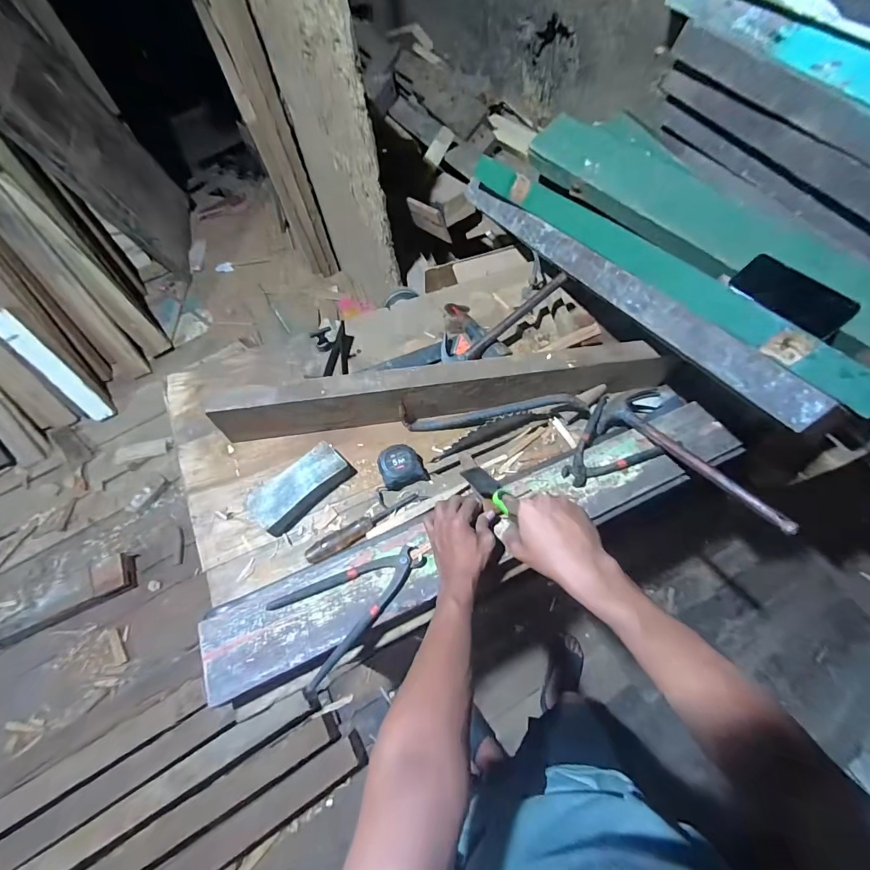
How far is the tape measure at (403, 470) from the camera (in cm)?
68.7
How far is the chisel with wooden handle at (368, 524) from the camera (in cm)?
64.6
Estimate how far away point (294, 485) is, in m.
0.641
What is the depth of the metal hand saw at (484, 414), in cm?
73.0
